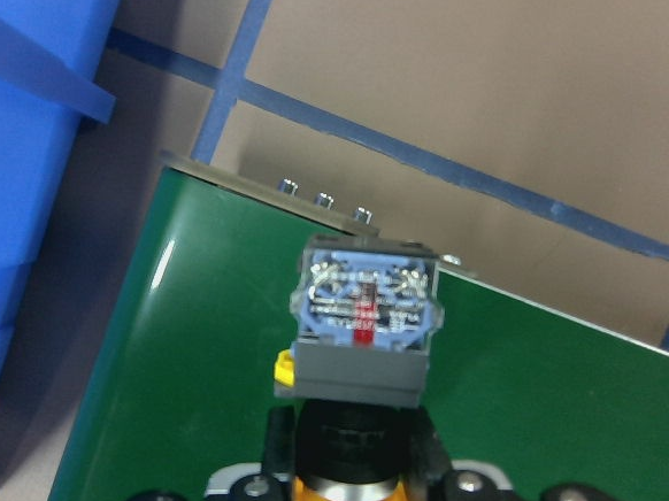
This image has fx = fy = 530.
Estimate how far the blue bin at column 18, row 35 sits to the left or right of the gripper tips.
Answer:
About 3.9 inches left, I think.
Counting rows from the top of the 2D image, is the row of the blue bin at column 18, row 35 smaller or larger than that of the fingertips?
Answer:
The row number is smaller for the blue bin at column 18, row 35.
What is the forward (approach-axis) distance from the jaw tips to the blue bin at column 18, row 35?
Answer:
Looks like 0.5 inches.
